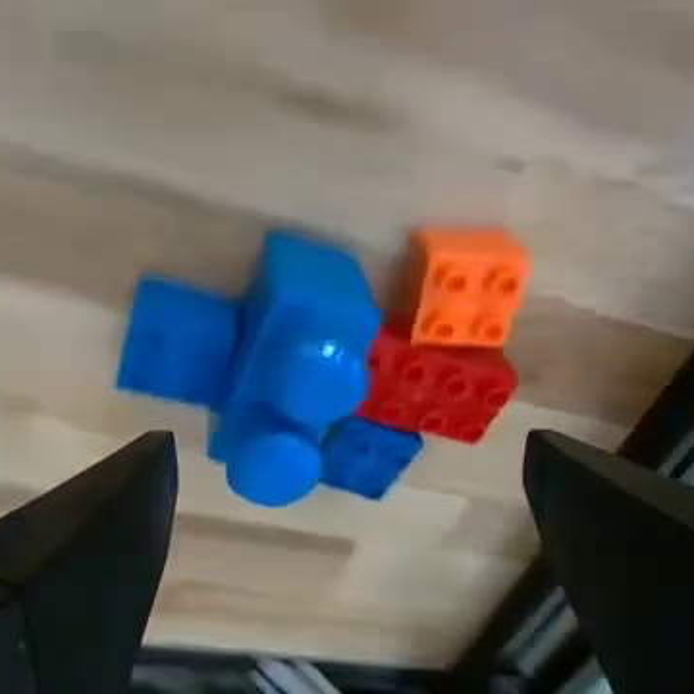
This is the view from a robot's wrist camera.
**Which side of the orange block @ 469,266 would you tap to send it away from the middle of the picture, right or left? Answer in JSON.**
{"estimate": "left"}

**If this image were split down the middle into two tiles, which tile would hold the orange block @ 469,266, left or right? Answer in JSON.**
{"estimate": "right"}

